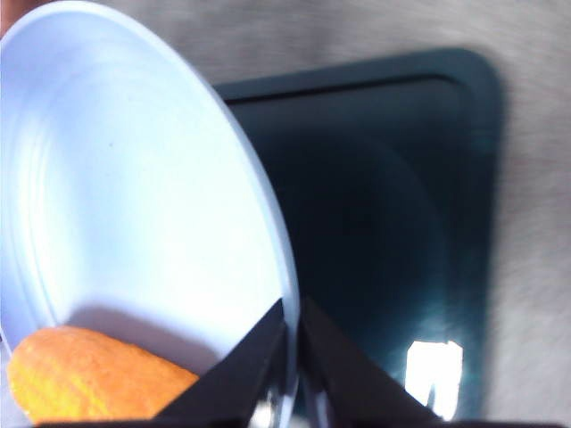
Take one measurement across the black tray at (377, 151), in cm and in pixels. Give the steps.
Actual size ≈ 13.8 cm
Edge pixels: (354, 64), (404, 369)
Size in the image = √((404 − 354)² + (369 − 64)²) = 309 px
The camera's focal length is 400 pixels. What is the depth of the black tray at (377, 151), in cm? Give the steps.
Distance from the camera = focal length × actual size ÷ size in the image = 400 × 13.8 ÷ 309 = 17.9 cm
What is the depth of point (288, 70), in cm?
21.3
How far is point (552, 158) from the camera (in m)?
0.15
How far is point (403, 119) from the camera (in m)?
0.18
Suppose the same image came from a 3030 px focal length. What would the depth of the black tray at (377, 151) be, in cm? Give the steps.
Distance from the camera = focal length × actual size ÷ size in the image = 3030 × 13.8 ÷ 309 = 135.3 cm
